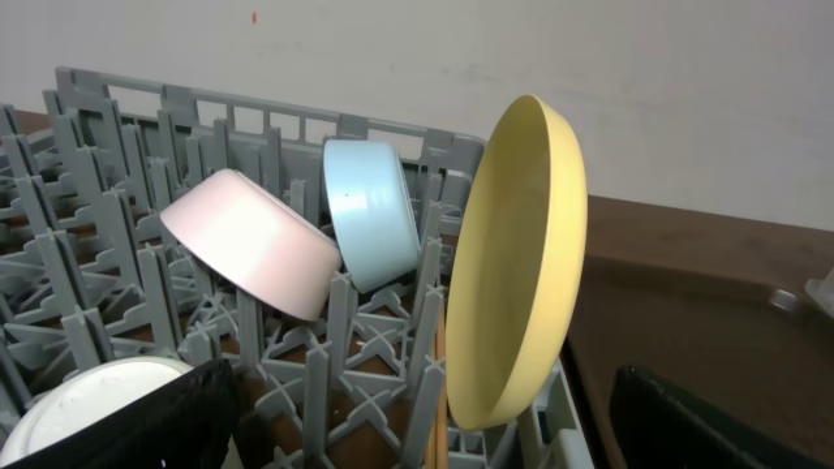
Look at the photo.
whats closer to the camera the pink bowl or the cup located at 369,199
=> The pink bowl.
I'm curious how long the cup located at 369,199 is. No need to be exact.
=> 4 inches.
Please compute the straight-line distance between the pink bowl located at 244,233 and the cup located at 369,199. No need to be exact.
=> 3 inches.
I need the width of the cup located at 369,199. No need to be exact.
=> 2 inches.
